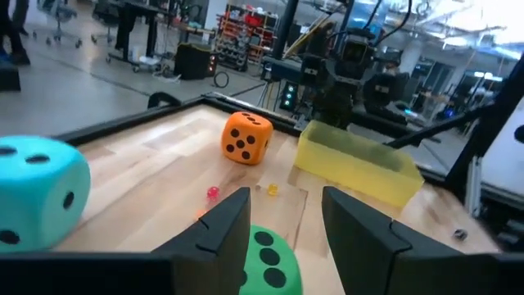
> Should a rope on the yellow tray located at (355, 162) be pulled rightwards to centre it in the frame?
a) yes b) no
b
> Suppose the image were accidentally flipped left-to-right. On which side of centre would the yellow tray located at (355, 162) then be, left or right?
a) right b) left
b
